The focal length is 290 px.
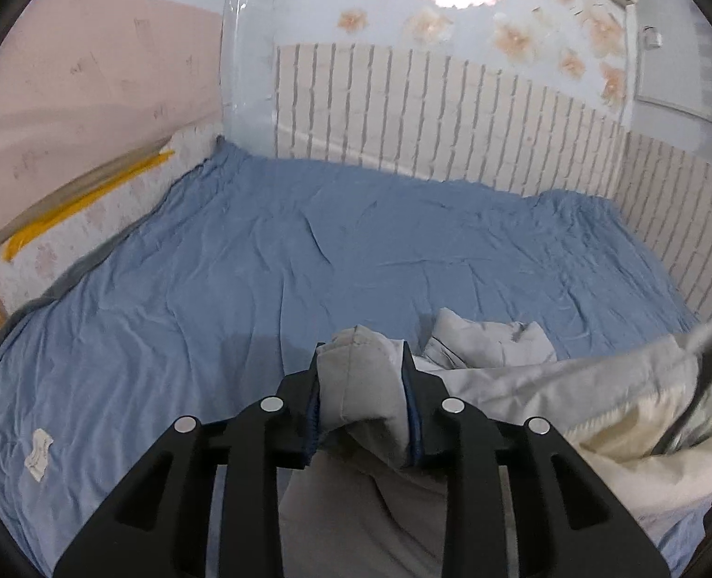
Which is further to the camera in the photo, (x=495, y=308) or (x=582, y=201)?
(x=582, y=201)

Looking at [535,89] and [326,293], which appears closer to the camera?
[326,293]

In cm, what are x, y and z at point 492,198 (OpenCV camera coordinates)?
(57.5, -37.9, 108.9)

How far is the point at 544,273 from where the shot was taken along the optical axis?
699mm

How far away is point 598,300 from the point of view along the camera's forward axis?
0.612 m

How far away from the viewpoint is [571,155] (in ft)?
3.433

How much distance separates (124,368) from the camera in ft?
1.108

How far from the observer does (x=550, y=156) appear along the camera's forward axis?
3.548ft

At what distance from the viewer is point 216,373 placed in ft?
1.234

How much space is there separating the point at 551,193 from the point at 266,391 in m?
1.415

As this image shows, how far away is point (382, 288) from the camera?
589 mm

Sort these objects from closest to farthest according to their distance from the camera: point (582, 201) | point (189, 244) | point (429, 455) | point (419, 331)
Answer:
point (429, 455), point (419, 331), point (189, 244), point (582, 201)

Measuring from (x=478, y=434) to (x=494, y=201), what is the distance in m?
1.218

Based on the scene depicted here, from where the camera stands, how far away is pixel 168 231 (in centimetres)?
68.4

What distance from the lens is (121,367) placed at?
1.109 ft

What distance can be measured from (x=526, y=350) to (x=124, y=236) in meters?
0.972

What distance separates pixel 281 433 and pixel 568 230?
1.281m

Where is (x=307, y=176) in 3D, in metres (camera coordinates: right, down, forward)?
(-0.191, -0.441, 1.068)

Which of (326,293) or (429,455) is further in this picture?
(326,293)

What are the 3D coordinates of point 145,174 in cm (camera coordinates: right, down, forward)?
(-66.8, -35.6, 68.7)

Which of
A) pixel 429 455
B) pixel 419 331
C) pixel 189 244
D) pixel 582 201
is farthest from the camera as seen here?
pixel 582 201

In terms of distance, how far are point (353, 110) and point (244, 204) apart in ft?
2.231

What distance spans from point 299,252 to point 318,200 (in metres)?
0.320
